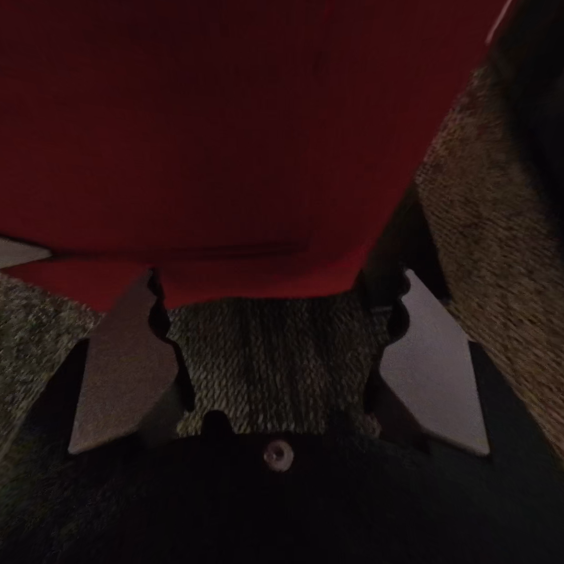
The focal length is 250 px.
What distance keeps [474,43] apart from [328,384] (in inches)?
10.26

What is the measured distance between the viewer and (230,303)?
0.30 m

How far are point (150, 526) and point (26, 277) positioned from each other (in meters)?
0.20

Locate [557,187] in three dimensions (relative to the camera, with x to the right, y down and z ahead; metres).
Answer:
(0.296, -0.101, 0.272)

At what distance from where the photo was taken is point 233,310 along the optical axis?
29.8 cm

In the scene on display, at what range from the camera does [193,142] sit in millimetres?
83

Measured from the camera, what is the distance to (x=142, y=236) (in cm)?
12.9

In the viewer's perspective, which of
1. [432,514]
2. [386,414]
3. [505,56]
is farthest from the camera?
[505,56]

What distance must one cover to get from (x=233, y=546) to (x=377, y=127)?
4.25 inches

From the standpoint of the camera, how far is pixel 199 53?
62 mm

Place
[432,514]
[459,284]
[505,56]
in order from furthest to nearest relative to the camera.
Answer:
[505,56]
[459,284]
[432,514]

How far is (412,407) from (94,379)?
0.08 meters

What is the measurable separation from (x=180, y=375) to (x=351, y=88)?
0.309 ft

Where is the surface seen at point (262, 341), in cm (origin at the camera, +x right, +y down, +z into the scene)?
(-2.2, 6.9, 28.4)

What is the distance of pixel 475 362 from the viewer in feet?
0.24

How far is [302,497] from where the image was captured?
0.04 m

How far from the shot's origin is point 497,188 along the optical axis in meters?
0.29

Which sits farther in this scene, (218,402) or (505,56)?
(505,56)

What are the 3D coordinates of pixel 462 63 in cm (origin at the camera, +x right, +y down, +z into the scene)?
(4.7, -5.7, 6.6)

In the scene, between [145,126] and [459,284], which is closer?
[145,126]

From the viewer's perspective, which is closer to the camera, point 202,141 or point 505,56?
point 202,141

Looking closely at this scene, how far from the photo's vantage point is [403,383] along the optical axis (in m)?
0.07

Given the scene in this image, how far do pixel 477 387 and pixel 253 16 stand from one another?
107 millimetres
